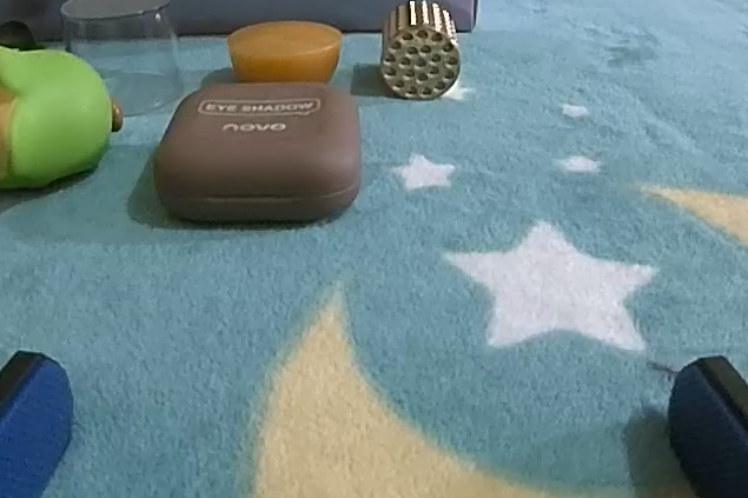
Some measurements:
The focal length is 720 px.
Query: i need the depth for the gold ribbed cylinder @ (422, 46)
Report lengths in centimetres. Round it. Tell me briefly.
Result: The distance between the lens and the gold ribbed cylinder @ (422, 46) is 22 centimetres.
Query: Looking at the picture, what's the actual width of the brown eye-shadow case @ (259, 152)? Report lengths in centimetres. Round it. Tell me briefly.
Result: The real-world width of the brown eye-shadow case @ (259, 152) is close to 5 centimetres.
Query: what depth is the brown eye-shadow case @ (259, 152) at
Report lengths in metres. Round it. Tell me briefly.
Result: From the lens, the brown eye-shadow case @ (259, 152) is about 0.16 metres away.
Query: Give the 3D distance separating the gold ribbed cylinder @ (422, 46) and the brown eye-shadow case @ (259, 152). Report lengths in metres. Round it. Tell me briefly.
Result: The distance from the gold ribbed cylinder @ (422, 46) to the brown eye-shadow case @ (259, 152) is 0.08 metres.
